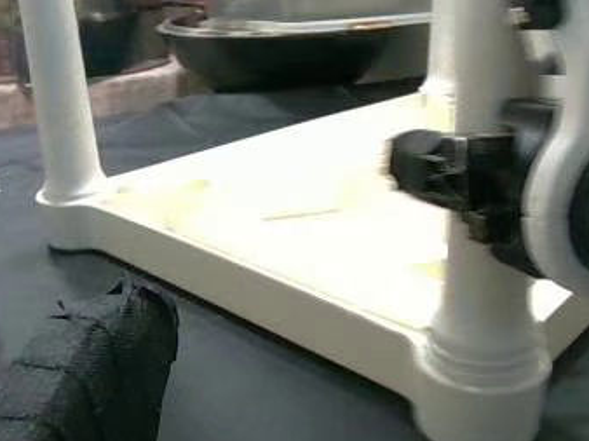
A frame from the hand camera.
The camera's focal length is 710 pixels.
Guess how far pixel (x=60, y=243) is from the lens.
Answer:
Approx. 0.460 meters
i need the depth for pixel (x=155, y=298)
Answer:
Approx. 0.097 meters
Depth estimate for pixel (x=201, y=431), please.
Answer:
Approx. 0.294 meters
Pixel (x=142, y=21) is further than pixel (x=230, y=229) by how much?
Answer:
Approx. 0.622 meters
